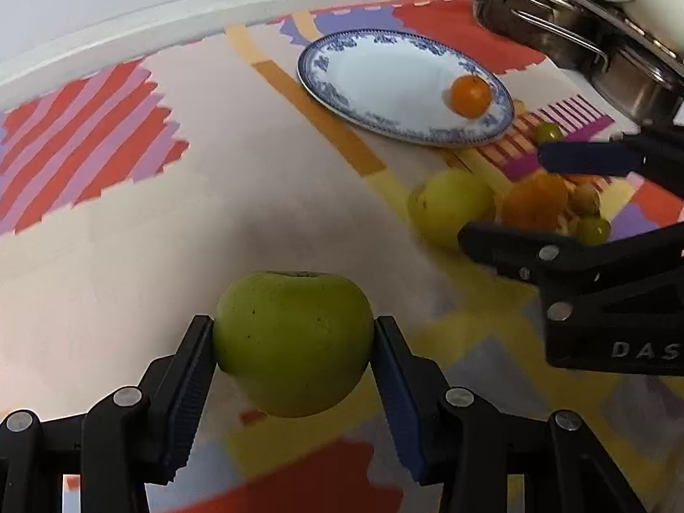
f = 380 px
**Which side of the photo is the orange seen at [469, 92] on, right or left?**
Right

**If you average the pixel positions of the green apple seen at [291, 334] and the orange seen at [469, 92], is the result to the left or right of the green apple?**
Right

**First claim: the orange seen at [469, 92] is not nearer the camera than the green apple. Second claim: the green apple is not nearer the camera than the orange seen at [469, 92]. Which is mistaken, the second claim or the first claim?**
The second claim

